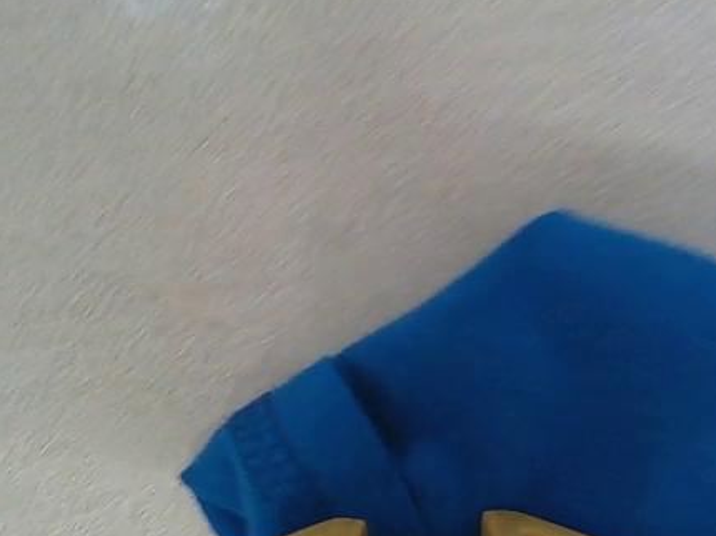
Less than 200 mm between the lens and pixel column 220, row 413? Answer in JSON. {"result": true}
Less than 45 mm between the lens and pixel column 650, row 398? Answer in JSON. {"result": false}
Less than 70 mm between the lens and pixel column 215, row 218? Answer in JSON. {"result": false}
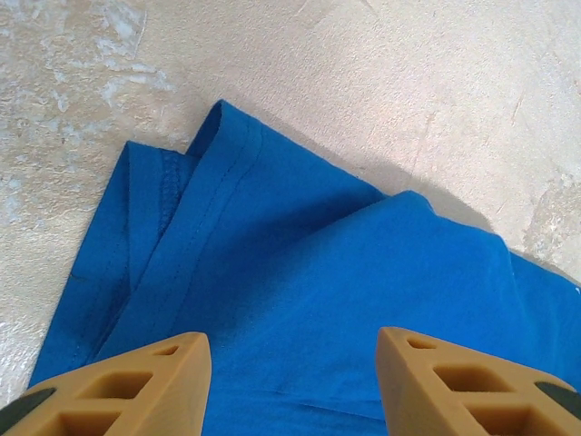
Less than 76 mm between the lens and pixel column 379, row 252? Answer in JSON. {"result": false}
Less than 100 mm between the lens and pixel column 315, row 358? Answer in JSON. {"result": false}
Less than 320 mm between the lens and pixel column 153, row 165? Answer in JSON. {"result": true}
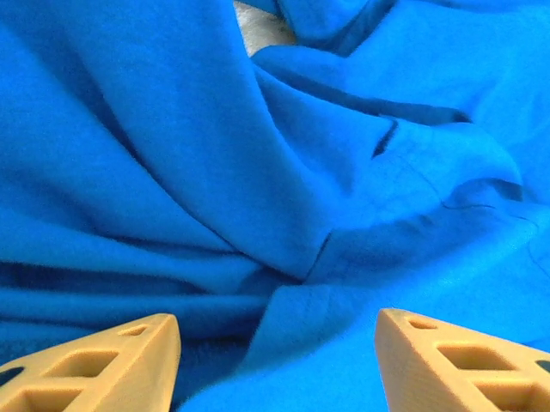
Less than 70 mm between the lens and pixel column 131, row 284? Answer in JSON. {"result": false}
Less than 250 mm between the lens and pixel column 260, row 139? Answer in JSON. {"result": true}
Less than 220 mm between the lens and pixel column 299, row 99? Answer in JSON. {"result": true}
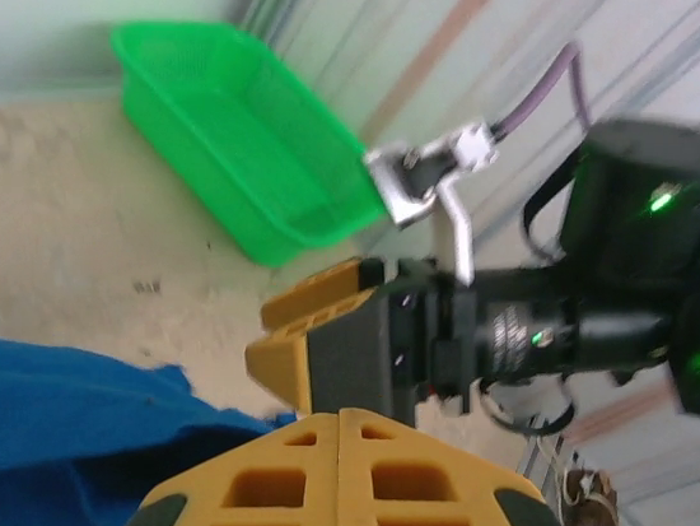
Less than 1000 mm between the lens and pixel column 555, row 400? Answer in JSON. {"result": true}
Less than 200 mm between the lens and pixel column 516, row 269? Answer in JSON. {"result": false}
Less than 30 mm between the lens and pixel column 528, row 488? Answer in JSON. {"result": false}
